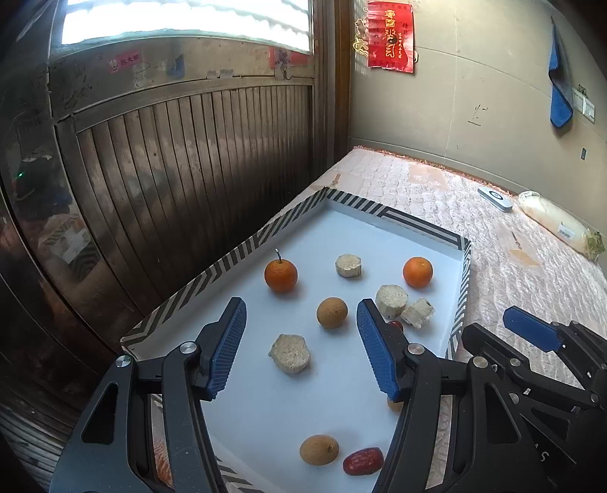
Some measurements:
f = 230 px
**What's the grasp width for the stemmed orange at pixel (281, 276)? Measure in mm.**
35 mm

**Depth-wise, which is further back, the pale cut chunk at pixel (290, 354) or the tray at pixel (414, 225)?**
the tray

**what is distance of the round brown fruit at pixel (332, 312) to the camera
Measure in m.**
0.189 m

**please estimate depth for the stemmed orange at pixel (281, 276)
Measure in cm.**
21.6 cm

